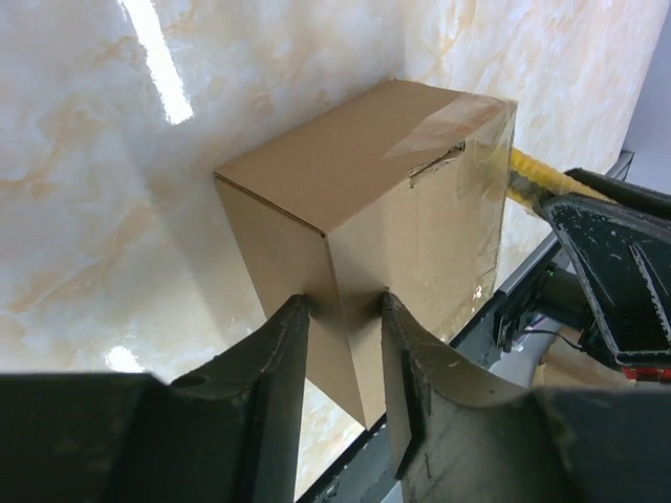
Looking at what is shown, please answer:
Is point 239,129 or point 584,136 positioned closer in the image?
point 239,129

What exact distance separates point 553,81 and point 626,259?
212 millimetres

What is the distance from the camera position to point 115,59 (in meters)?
0.111

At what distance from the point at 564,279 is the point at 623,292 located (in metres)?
0.330

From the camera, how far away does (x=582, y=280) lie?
0.611ft

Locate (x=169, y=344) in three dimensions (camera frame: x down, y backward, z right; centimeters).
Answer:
(3.6, -16.1, -6.8)

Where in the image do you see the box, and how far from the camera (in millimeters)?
[356,169], 132 millimeters

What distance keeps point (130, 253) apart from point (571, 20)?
1.126ft

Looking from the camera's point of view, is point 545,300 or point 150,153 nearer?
point 150,153

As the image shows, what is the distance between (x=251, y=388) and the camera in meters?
0.067

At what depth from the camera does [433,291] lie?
0.553 ft

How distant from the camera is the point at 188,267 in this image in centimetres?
15.3

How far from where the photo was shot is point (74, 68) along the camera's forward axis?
0.105 meters

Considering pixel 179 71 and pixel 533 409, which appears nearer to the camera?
pixel 533 409

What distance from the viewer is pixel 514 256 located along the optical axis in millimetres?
427

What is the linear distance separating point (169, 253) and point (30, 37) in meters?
0.072

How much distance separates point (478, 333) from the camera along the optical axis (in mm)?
433

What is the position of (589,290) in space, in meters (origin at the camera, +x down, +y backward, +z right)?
(0.018, -0.186, 0.114)
